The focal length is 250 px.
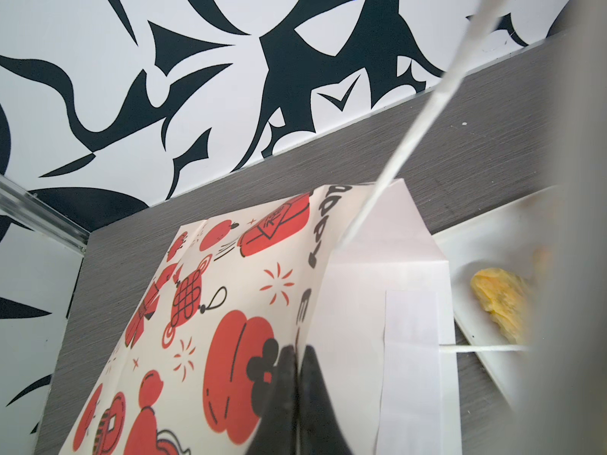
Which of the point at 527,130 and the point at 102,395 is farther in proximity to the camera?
the point at 527,130

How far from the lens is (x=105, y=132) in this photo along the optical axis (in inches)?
15.85

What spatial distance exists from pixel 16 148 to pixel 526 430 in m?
0.71

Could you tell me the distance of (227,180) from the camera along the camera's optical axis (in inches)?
19.08

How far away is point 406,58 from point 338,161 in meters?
0.23

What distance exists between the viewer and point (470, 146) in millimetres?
402

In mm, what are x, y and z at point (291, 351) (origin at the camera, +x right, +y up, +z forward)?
(-4, -40, 89)

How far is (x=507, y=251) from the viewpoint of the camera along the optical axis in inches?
12.09

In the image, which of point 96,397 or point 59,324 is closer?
point 96,397

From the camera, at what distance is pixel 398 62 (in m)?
0.47

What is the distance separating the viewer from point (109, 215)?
51.6cm

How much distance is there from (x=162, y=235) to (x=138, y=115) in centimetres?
19.1

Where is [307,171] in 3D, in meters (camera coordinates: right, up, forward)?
(0.007, 0.095, 0.451)

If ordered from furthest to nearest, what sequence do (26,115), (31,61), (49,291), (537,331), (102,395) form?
1. (49,291)
2. (26,115)
3. (31,61)
4. (537,331)
5. (102,395)

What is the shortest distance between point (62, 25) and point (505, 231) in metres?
0.60

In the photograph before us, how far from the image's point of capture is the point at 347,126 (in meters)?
0.49

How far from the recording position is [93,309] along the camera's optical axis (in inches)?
15.50

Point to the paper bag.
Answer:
(237, 300)
